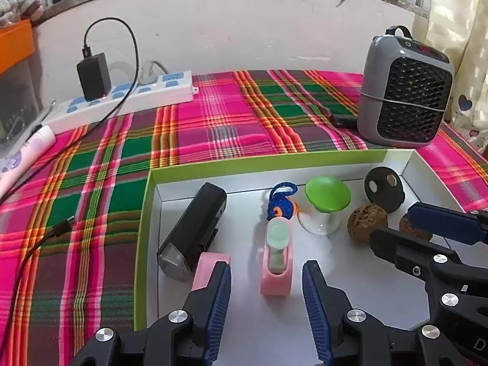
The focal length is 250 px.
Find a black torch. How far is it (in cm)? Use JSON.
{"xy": [193, 233], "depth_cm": 14.5}
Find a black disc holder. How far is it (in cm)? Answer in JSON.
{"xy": [384, 188], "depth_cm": 19.4}
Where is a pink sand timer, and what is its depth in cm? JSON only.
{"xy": [276, 257], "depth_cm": 14.5}
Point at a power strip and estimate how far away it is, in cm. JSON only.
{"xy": [124, 102], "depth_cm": 28.8}
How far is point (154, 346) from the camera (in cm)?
6.1
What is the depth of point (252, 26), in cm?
40.8
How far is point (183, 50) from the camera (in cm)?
40.6
